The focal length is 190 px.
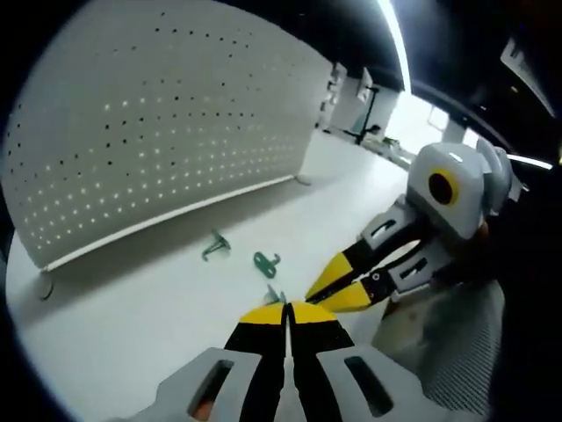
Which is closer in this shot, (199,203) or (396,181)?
(199,203)

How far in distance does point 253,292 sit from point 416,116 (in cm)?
529.2

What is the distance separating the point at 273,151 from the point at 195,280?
330 millimetres

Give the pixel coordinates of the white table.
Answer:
[132,342]

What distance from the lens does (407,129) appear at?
3627 mm

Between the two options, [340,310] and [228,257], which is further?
[228,257]

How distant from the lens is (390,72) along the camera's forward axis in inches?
119.48

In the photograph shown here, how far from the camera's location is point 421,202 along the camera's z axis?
0.12m

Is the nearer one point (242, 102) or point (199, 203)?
point (242, 102)

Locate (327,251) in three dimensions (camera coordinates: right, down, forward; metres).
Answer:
(0.080, 0.066, 0.334)

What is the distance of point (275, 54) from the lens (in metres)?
0.26

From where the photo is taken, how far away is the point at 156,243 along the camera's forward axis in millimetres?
240

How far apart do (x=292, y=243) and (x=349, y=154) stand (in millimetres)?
1061

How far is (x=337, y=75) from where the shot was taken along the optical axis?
10.317 ft

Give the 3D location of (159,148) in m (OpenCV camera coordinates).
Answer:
(-0.182, -0.097, 0.215)

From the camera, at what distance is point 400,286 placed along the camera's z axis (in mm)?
111

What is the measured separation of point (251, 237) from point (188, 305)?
157 millimetres

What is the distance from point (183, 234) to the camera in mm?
273

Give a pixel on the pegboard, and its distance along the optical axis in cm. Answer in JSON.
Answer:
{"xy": [166, 132], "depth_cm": 21.1}
